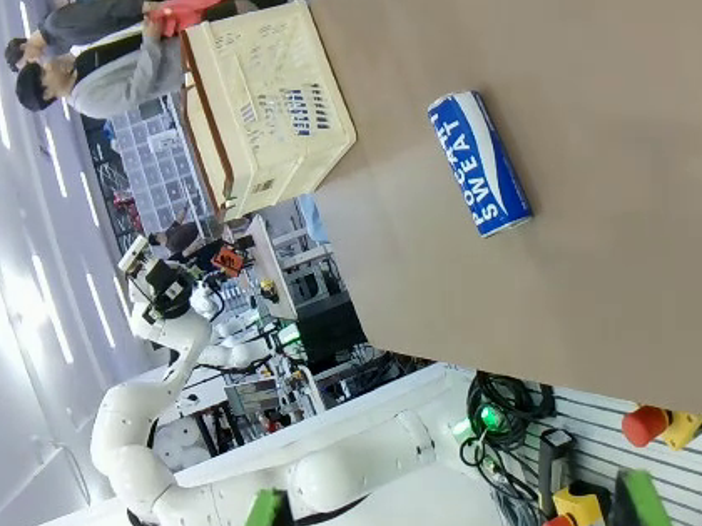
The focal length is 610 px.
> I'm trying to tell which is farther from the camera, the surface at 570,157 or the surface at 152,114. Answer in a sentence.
Of the pair the surface at 570,157 and the surface at 152,114, the one farther out is the surface at 152,114.
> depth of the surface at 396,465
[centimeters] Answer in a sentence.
The photo places the surface at 396,465 at a depth of 102.1 cm.
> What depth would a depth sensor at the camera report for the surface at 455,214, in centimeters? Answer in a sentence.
The z-distance from the camera to the surface at 455,214 is 65.9 cm.
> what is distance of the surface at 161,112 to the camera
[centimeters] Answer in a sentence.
The distance between the camera and the surface at 161,112 comes out to 461.8 cm.
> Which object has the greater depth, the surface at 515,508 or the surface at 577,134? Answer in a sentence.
Of the surface at 515,508 and the surface at 577,134, the more remote from the camera is the surface at 515,508.
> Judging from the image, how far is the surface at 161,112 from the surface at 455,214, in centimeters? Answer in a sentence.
Measured in 3D, the distance from the surface at 161,112 to the surface at 455,214 is 443.8 cm.
